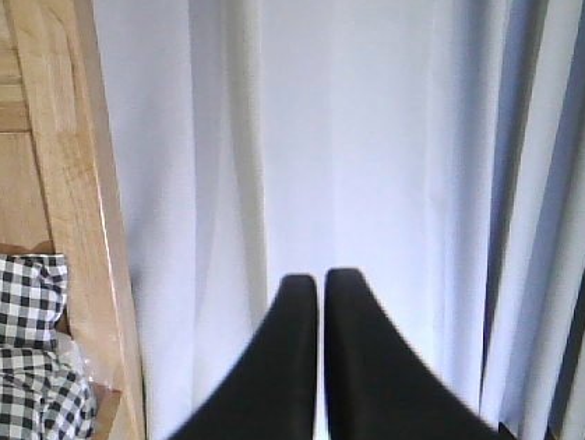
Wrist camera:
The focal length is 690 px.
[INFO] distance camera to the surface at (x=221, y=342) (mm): 933
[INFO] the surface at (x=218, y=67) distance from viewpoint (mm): 814
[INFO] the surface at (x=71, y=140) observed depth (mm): 718
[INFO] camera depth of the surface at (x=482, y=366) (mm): 1141
